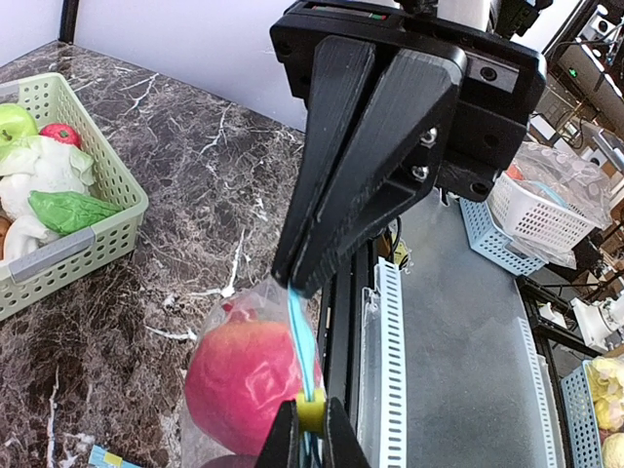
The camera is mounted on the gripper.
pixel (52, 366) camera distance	0.223 metres
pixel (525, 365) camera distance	0.503 metres
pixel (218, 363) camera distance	0.133 metres
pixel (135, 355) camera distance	0.269 metres
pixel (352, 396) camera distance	0.338 metres
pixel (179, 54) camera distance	0.625 metres
